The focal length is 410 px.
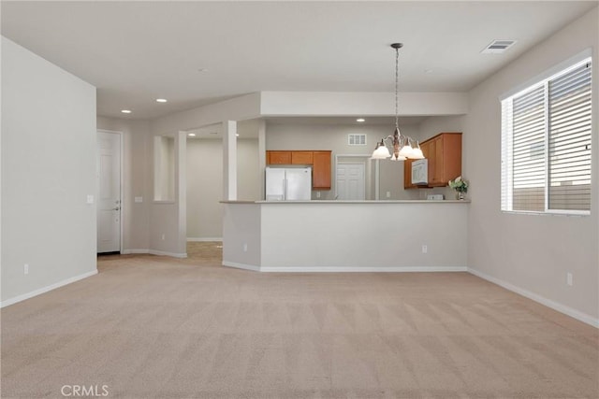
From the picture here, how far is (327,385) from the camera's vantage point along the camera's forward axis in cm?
234

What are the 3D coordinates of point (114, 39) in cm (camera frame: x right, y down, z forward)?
(-188, -162, 418)

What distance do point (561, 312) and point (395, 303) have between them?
153 centimetres

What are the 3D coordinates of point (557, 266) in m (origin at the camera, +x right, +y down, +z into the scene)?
(2.53, 0.66, 4.05)

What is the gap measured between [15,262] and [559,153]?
5685 mm

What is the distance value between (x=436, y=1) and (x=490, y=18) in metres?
0.64

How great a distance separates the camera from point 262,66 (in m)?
5.05

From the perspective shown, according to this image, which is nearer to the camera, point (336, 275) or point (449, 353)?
point (449, 353)

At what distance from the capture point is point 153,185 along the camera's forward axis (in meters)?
8.41

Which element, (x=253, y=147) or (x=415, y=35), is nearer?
(x=415, y=35)

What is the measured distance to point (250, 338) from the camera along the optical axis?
312cm

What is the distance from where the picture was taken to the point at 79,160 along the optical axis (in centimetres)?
555

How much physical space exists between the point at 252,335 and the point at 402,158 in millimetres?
2508

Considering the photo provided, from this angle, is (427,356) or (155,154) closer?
(427,356)

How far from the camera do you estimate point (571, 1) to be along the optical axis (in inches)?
133

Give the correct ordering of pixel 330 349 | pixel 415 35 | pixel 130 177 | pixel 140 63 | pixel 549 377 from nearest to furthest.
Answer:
pixel 549 377 → pixel 330 349 → pixel 415 35 → pixel 140 63 → pixel 130 177

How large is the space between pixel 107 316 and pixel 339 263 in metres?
3.37

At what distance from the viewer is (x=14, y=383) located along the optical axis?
92.2 inches

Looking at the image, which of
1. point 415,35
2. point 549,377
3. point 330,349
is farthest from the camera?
point 415,35

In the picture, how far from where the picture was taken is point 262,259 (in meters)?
6.15

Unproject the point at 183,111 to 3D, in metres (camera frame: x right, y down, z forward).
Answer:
(-2.15, -1.64, 7.67)

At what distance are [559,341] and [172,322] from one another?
3057 mm

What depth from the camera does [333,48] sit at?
4426 mm
